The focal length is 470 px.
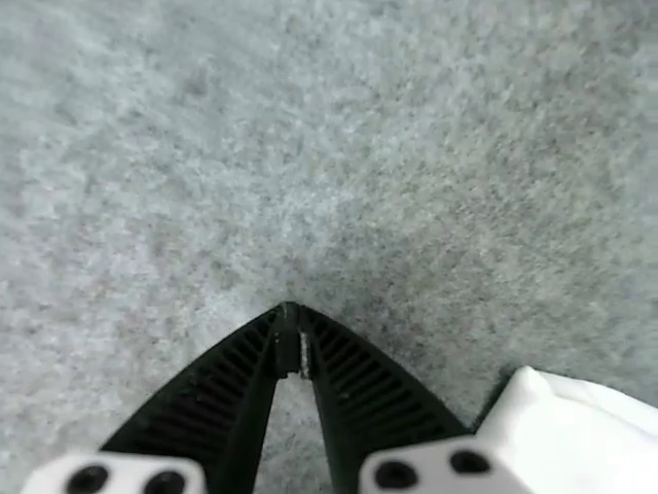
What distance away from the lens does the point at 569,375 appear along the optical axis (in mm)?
128

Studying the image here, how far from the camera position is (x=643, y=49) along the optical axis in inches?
4.08

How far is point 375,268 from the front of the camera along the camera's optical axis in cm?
11.4

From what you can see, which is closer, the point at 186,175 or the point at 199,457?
the point at 199,457

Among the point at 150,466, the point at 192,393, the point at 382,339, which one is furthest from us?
the point at 382,339

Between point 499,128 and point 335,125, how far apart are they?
0.122 feet

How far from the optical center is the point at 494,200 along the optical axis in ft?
0.364

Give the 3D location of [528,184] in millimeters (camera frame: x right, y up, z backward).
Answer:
(50, 13, -111)

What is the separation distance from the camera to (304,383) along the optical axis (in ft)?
0.397

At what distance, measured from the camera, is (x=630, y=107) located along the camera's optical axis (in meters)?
0.107

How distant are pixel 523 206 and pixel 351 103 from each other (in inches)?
1.91

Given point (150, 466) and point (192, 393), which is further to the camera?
point (192, 393)

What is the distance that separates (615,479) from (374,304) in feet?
0.318

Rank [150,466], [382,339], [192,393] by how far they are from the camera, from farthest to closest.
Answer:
[382,339] → [192,393] → [150,466]

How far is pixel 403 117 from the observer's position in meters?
0.103

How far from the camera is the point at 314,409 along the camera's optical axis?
12.4 cm

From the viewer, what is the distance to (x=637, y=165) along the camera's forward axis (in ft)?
0.366

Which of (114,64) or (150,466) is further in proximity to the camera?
(114,64)

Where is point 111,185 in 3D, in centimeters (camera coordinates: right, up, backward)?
(-4.5, 1.2, -10.3)

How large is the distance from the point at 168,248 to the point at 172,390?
0.032 meters

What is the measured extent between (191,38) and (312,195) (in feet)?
0.133

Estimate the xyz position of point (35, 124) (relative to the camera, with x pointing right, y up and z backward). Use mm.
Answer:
(-59, 24, -98)

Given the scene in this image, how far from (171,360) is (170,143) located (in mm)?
53
